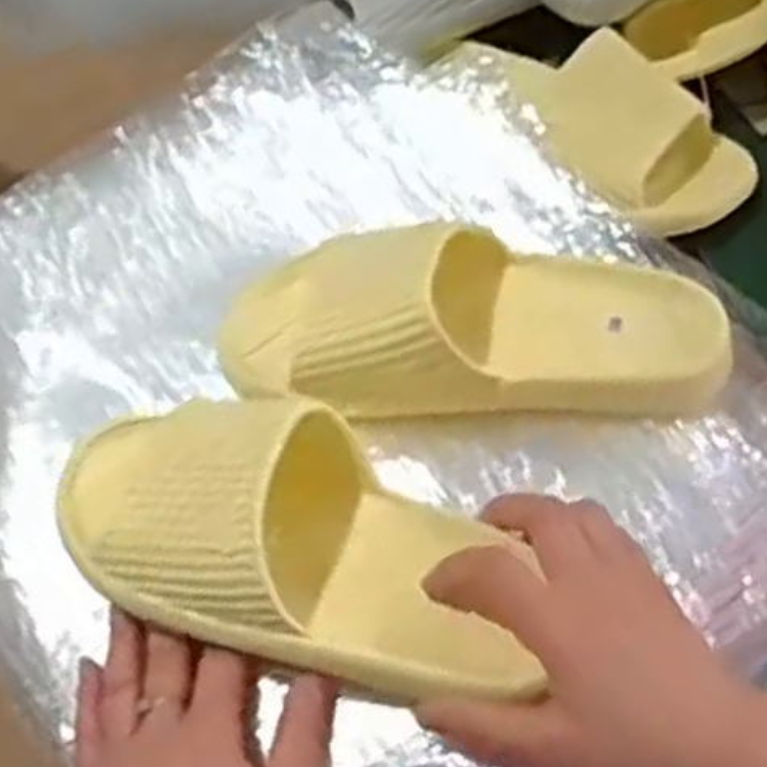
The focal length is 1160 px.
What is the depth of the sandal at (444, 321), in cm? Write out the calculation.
Edges: (221, 324), (730, 324)
Real span ≈ 25.1 cm
Apparent span = 730 − 221 = 509 px
Distance from the camera = focal length × real span ÷ apparent span = 1160 × 25.1 ÷ 509 = 57.2 cm
